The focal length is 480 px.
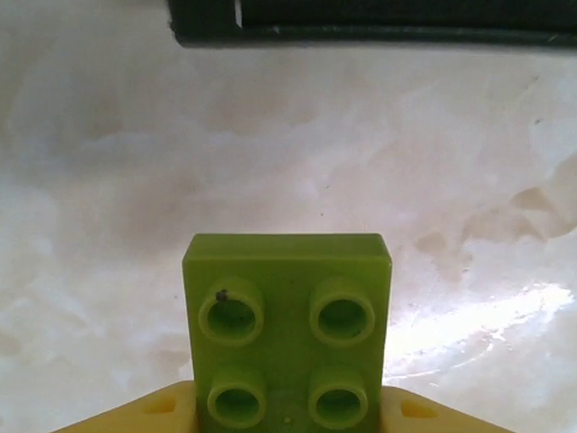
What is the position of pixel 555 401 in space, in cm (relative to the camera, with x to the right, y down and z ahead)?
(10.3, 7.1, 18.1)

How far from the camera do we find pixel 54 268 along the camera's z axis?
152 mm

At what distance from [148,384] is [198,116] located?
93 millimetres

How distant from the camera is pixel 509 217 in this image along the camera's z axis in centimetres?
16.3

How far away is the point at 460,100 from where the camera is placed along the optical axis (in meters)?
0.15

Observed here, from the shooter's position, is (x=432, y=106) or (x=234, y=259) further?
(x=432, y=106)

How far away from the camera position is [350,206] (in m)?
0.16

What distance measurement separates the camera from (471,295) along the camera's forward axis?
168 mm

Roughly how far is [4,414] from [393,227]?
0.15 meters

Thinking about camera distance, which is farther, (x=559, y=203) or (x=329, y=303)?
(x=559, y=203)

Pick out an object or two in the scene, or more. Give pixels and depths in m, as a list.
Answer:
- lime green lego (288, 342): 0.075 m

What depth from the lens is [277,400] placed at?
7.8 centimetres

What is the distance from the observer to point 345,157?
153 millimetres

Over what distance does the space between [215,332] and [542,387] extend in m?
0.16

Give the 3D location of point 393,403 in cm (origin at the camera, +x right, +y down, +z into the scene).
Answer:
(1.8, 3.2, 8.1)

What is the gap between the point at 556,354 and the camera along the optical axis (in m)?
0.18

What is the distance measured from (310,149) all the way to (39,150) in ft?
0.27

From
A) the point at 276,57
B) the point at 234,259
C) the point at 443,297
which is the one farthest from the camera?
the point at 443,297
